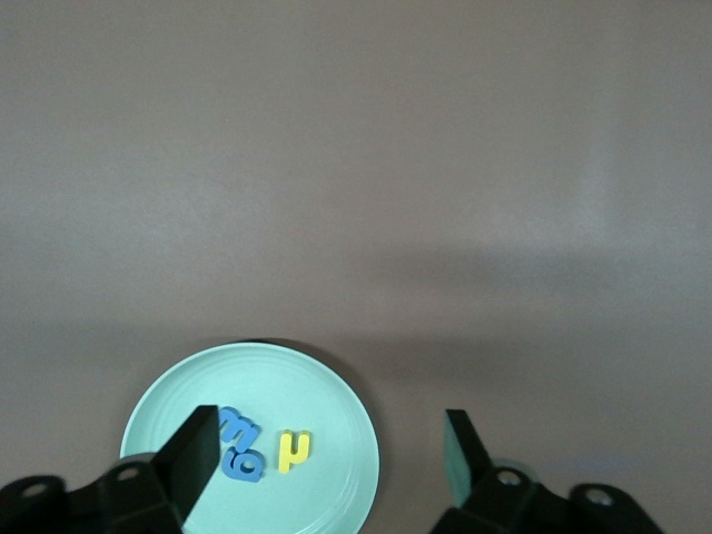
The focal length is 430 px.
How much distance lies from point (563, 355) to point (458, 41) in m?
0.277

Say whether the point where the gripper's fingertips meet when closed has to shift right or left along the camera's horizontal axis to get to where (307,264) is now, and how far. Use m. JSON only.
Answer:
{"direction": "left", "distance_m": 0.032}

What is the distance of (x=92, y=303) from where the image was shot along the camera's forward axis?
1.125 ft

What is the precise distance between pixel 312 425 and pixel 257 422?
0.045 metres

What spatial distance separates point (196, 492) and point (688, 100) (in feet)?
1.491

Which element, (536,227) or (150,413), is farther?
(536,227)

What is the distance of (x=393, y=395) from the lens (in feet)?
1.190

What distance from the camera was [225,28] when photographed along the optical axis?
33.7 cm

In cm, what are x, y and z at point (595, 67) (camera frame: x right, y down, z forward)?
(19.7, -17.0, 35.6)

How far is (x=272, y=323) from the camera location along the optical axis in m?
0.353

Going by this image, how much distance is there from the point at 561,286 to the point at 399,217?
0.494ft

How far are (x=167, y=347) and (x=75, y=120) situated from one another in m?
0.192

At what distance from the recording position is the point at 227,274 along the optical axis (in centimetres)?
34.8

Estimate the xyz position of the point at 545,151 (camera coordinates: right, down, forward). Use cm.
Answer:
(15.5, -10.0, 35.8)

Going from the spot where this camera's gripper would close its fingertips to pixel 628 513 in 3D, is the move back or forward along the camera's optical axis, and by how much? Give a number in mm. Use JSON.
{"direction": "back", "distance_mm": 70}

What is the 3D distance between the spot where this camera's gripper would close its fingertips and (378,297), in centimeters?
19.8

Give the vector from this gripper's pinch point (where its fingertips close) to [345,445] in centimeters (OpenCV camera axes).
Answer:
(-0.1, 8.1, 19.0)

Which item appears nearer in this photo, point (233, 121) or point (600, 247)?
point (233, 121)

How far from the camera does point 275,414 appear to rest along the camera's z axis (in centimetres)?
35.3

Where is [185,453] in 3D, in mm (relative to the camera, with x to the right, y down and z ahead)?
(-50, 52, 122)

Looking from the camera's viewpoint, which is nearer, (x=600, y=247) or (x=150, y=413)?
(x=150, y=413)

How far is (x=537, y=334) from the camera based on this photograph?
36.7 cm

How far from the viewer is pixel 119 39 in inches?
13.09

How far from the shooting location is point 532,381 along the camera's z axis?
370 mm

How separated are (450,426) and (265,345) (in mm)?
213
